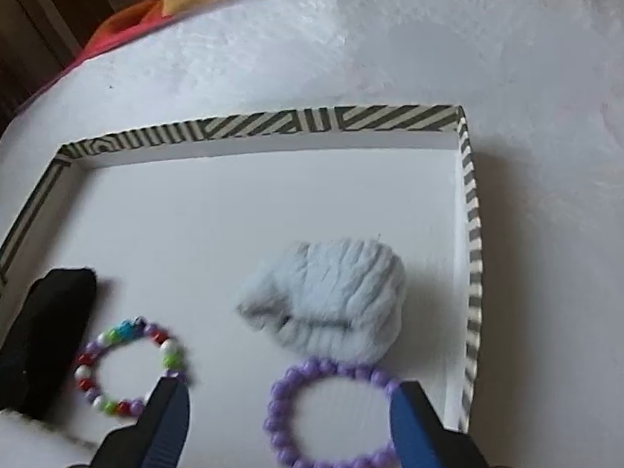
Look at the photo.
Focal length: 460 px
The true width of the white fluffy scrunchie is 0.055 m.
